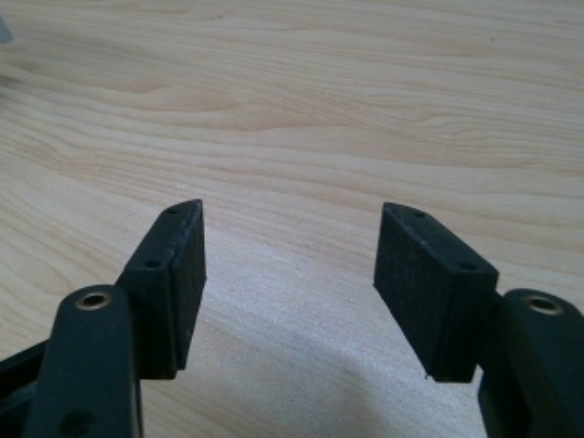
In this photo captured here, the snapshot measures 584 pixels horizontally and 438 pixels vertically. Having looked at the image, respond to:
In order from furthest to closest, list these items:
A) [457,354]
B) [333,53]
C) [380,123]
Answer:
[333,53], [380,123], [457,354]

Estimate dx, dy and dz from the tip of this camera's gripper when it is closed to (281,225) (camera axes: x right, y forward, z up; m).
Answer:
(-0.004, 0.057, 0.004)

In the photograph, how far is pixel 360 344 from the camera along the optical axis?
138mm

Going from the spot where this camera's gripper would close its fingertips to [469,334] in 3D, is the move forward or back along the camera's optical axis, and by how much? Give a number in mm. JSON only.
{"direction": "back", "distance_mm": 34}

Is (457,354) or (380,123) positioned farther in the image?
(380,123)

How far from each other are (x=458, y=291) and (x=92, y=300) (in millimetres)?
66

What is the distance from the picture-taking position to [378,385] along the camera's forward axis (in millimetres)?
129

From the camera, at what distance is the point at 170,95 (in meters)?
0.23

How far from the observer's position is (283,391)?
0.13m

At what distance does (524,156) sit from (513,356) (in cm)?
16.1

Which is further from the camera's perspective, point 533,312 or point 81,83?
point 81,83

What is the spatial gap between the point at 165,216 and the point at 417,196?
0.402ft

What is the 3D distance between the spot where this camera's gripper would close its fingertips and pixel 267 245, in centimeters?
5.1

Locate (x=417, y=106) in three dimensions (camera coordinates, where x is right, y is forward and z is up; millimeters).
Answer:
(68, 223, 61)

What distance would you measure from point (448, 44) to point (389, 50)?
3.9 centimetres

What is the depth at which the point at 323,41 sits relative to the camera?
0.27 m

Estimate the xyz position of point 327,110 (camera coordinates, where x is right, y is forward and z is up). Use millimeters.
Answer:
(19, 220, 60)

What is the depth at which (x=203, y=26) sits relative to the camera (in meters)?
0.29

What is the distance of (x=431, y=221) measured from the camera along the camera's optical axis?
0.09 metres

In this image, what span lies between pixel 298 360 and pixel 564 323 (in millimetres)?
84

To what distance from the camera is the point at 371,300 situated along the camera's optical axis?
0.487 feet

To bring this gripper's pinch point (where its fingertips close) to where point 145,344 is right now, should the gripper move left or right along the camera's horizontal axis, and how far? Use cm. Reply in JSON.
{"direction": "left", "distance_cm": 2.7}

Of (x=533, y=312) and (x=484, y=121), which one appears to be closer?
(x=533, y=312)

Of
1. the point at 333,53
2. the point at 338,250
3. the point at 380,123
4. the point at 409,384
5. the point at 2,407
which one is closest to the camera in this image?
the point at 2,407

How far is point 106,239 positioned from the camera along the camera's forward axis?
0.16 meters

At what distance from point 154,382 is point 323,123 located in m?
0.15

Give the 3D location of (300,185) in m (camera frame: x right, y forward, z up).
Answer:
(0.003, 0.184, 0.016)
